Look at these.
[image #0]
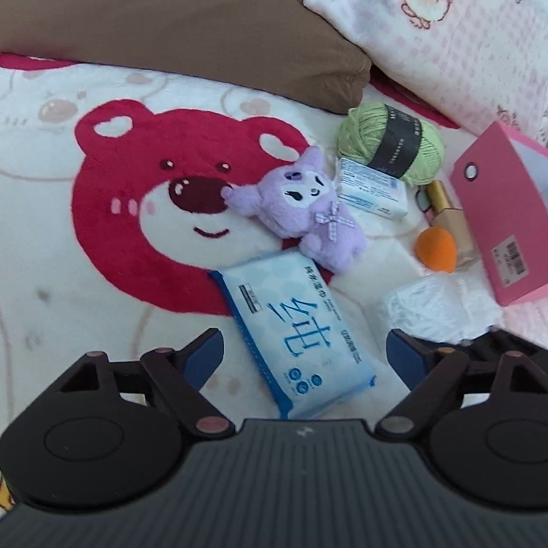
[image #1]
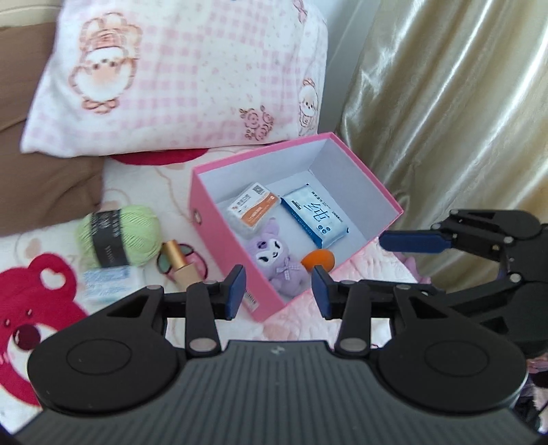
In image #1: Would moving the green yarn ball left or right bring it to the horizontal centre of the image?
right
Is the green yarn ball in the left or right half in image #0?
right
